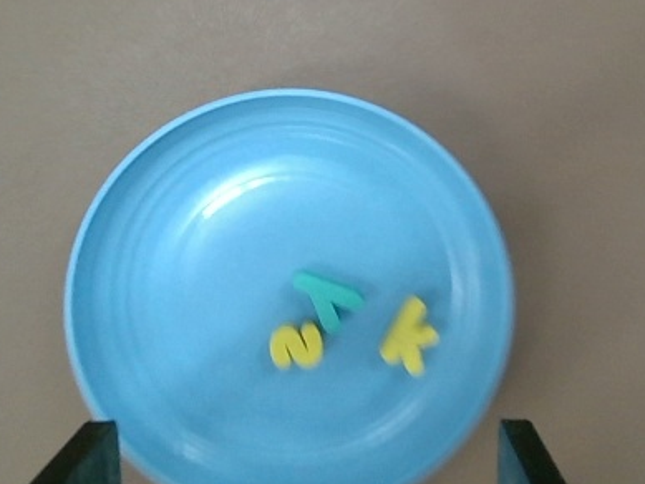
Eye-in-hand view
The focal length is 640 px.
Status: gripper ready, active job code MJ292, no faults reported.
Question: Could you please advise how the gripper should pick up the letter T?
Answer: Pinch it gently by its stem.

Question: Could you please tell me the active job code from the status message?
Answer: The active job code is MJ292.

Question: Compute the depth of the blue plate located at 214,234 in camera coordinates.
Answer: Roughly 12 inches.

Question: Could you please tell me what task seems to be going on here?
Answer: The gripper seems to be picking up or placing small letters on a dish.

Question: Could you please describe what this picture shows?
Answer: A round blue plate holding a teal letter T and two yellow letters, which look like an N and a K, sits on a plain brownish surface, with dark gripper fingers at the bottom edges.

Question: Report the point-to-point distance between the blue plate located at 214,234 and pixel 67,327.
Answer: 3 inches or so.

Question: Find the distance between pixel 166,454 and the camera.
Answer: Around 12 inches.

